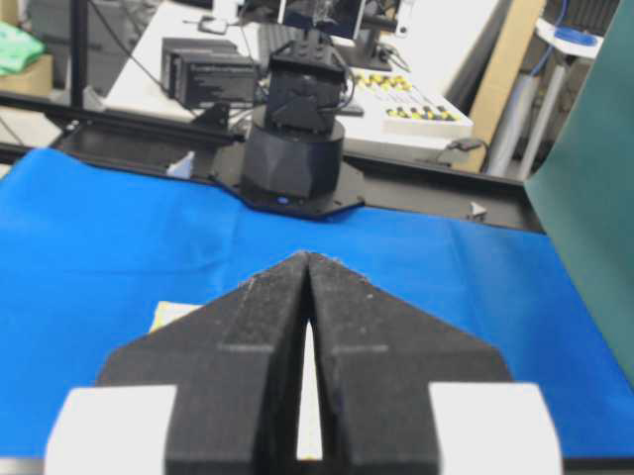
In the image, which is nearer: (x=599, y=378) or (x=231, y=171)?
(x=599, y=378)

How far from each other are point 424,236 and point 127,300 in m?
0.352

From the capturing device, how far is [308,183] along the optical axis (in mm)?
750

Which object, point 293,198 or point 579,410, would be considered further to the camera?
point 293,198

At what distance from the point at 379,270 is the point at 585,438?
261 millimetres

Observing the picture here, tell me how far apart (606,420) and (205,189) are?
0.505 metres

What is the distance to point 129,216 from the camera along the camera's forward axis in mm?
716

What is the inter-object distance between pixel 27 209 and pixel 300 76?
1.086 ft

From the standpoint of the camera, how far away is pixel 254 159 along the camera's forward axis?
0.759 metres

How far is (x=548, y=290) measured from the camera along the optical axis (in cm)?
68.7

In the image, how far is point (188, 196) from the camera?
2.535ft

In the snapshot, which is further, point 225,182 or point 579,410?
point 225,182

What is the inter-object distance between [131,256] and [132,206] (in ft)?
0.351

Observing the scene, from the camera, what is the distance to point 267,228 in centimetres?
72.9

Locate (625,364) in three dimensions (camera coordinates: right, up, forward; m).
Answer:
(0.279, -0.106, 0.575)

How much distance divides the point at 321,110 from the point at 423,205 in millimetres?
224

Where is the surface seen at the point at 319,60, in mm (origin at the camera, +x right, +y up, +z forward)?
(7, 192, 664)

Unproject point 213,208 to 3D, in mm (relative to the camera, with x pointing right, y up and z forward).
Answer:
(-116, 45, 753)

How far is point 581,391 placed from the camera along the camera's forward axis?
21.85 inches

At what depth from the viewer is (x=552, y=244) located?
773 mm

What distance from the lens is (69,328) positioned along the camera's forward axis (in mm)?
549
